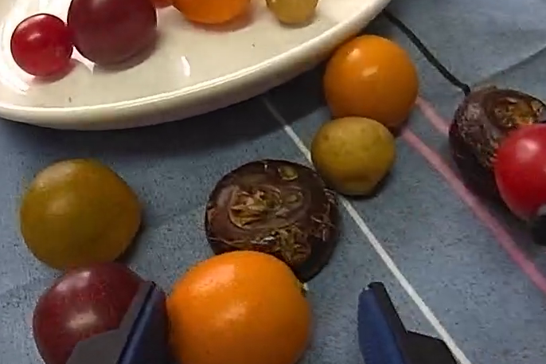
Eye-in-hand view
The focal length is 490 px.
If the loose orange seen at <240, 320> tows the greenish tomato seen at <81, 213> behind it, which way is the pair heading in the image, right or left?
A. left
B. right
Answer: B
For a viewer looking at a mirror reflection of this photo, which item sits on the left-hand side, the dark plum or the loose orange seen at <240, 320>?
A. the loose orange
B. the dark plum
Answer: A
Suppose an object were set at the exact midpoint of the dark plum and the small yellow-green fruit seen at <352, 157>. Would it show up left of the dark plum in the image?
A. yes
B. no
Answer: B
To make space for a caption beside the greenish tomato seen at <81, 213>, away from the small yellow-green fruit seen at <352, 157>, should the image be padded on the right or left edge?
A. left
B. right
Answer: A
